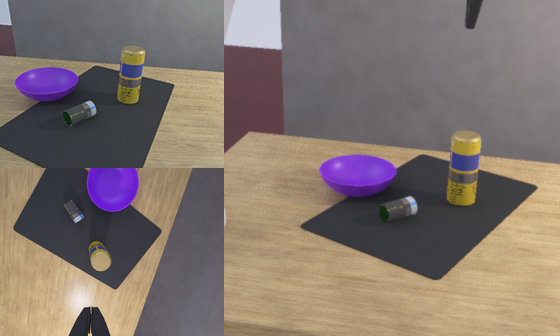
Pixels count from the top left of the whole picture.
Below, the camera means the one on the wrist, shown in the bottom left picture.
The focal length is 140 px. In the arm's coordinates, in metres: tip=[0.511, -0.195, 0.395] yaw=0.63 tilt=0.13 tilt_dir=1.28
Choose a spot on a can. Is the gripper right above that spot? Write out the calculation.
Can: at (99, 256)
Where the gripper would land: (84, 243)
Gap right in the image: about 0.033 m
Gap up in the image: about -0.004 m
Image right, in the arm's axes = (cos(yaw), sin(yaw)) = (cos(0.63), sin(0.63)) = (0.808, 0.589)
Image up, in the arm's axes = (-sin(yaw), cos(yaw)) = (-0.589, 0.808)
Move = gap right * image right + gap up * image up = 0.033 * (0.808, 0.589) + (-0.004) * (-0.589, 0.808) = (0.029, 0.016) m
Target = tip + move = (0.511, -0.195) + (0.029, 0.016) = (0.540, -0.179) m
Length of the move = sqrt(0.029^2 + 0.016^2) = 0.033 m
Lined up (within 0.02 m)? 0.033 >= 0.02, so no
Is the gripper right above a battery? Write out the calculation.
Battery: at (73, 211)
Where the gripper would land: (84, 243)
Gap right in the image: about -0.029 m
Gap up in the image: about 0.105 m
Image right, in the arm's axes = (cos(yaw), sin(yaw)) = (cos(0.63), sin(0.63)) = (0.808, 0.589)
Image up, in the arm's axes = (-sin(yaw), cos(yaw)) = (-0.589, 0.808)
Move = gap right * image right + gap up * image up = -0.029 * (0.808, 0.589) + 0.105 * (-0.589, 0.808) = (-0.085, 0.068) m
Target = tip + move = (0.511, -0.195) + (-0.085, 0.068) = (0.426, -0.127) m
Length of the move = sqrt((-0.085)^2 + 0.068^2) = 0.109 m
Lined up (within 0.02 m)? 0.109 >= 0.02, so no
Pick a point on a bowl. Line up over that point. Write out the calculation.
Bowl: at (112, 187)
Where the gripper would land: (84, 243)
Gap right in the image: about 0.093 m
Gap up in the image: about 0.172 m
Image right, in the arm's axes = (cos(yaw), sin(yaw)) = (cos(0.63), sin(0.63)) = (0.808, 0.589)
Image up, in the arm's axes = (-sin(yaw), cos(yaw)) = (-0.589, 0.808)
Move = gap right * image right + gap up * image up = 0.093 * (0.808, 0.589) + 0.172 * (-0.589, 0.808) = (-0.026, 0.194) m
Target = tip + move = (0.511, -0.195) + (-0.026, 0.194) = (0.485, -0.001) m
Length of the move = sqrt((-0.026)^2 + 0.194^2) = 0.196 m
Already lined up (within 0.02 m)? 0.196 >= 0.02, so no
